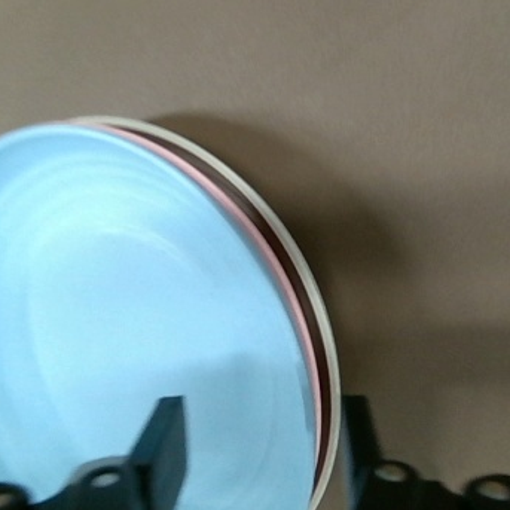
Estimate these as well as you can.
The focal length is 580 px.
**Question:** If the end effector travels 1 in straight along where it's pointed, does it stop short of the blue plate at (89,287)? Write 1 for yes and 0 for no.
**Answer:** 1

**Question:** I need to line up with the blue plate at (89,287). How far sideways?
**Answer:** About 2.8 in left, I think.

